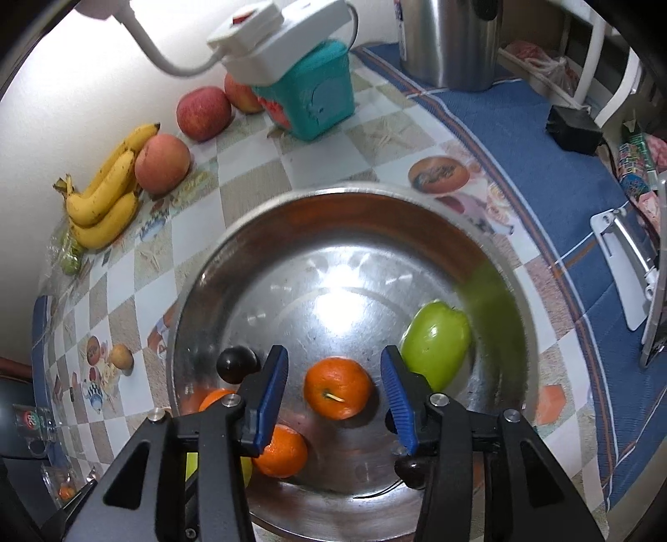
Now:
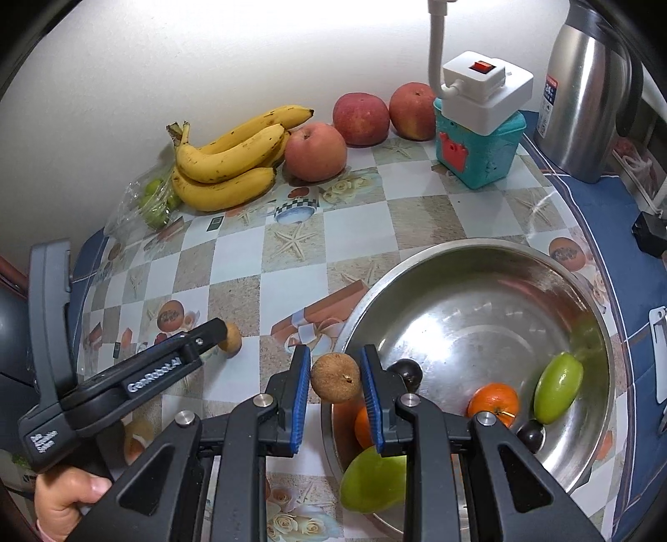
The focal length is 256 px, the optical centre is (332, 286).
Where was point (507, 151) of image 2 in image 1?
[335, 86]
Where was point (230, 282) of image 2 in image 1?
[118, 308]
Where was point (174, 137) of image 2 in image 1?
[62, 192]
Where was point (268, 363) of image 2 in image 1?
[151, 372]
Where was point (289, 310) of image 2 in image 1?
[154, 321]
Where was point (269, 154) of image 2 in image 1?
[128, 180]
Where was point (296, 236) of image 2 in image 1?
[154, 250]
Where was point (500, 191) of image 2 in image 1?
[344, 131]
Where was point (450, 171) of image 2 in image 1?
[285, 131]
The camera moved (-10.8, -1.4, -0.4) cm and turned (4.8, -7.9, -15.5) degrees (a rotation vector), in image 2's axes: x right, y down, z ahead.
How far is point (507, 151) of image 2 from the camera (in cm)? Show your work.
Same point in image 1: (335, 86)
Lens distortion: too large to triangulate
Depth by eye ≈ 18.6 cm
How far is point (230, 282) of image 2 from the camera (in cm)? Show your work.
Same point in image 1: (118, 308)
Lens distortion: too large to triangulate
Depth by eye ≈ 25.5 cm
